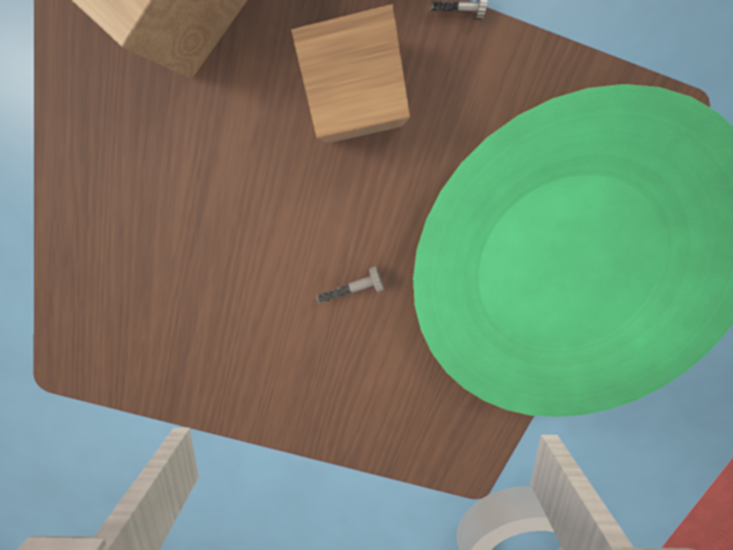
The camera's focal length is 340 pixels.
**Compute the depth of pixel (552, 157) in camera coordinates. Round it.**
17 cm

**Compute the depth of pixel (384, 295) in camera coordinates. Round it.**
21 cm

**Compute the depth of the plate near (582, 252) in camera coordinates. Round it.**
20 cm

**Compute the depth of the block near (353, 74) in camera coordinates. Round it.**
14 cm

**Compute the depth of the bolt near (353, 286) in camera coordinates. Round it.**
20 cm

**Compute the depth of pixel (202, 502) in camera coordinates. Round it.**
27 cm

